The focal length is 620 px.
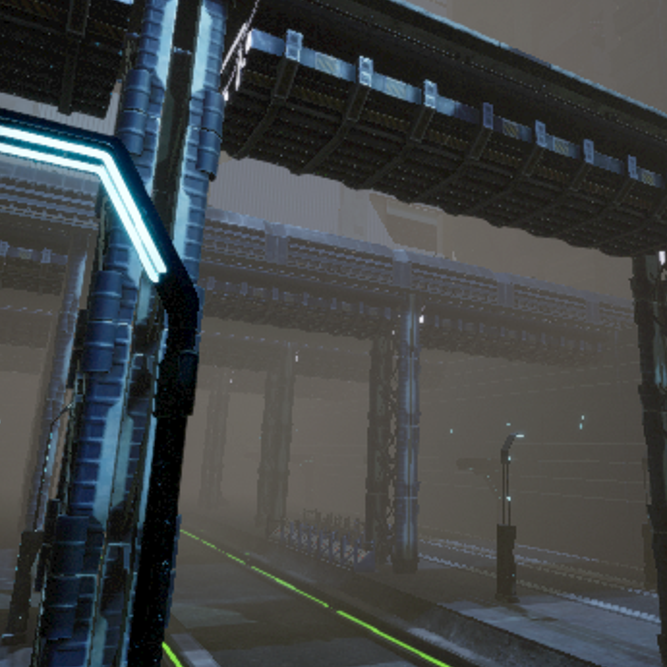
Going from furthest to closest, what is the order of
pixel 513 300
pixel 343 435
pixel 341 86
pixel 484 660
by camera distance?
pixel 343 435 > pixel 513 300 > pixel 484 660 > pixel 341 86

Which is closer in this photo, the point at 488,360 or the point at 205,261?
the point at 205,261

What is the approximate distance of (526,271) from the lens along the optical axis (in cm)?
6168

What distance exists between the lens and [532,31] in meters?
64.4

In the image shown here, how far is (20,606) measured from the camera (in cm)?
1523

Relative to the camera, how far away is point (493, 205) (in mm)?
13799

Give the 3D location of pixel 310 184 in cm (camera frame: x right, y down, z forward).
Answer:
(-207, -1380, 5597)

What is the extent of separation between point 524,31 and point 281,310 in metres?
57.6

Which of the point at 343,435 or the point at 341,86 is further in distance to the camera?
the point at 343,435

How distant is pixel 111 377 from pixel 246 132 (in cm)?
538

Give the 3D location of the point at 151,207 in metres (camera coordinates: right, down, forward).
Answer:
(-0.72, -0.51, 2.45)

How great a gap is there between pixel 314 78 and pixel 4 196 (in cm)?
1523

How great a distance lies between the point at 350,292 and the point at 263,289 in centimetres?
389

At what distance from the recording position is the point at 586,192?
13275 mm

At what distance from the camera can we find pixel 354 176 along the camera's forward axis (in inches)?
505

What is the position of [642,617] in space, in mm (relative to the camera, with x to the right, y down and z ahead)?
(9918, 9009, 20049)

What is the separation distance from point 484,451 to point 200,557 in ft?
62.8

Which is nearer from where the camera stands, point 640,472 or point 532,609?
point 532,609

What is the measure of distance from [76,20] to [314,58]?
3.62 meters

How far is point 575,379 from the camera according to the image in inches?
1389

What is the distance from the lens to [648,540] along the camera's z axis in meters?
24.9

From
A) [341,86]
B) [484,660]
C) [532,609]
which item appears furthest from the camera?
[532,609]

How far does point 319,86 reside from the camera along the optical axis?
1032cm
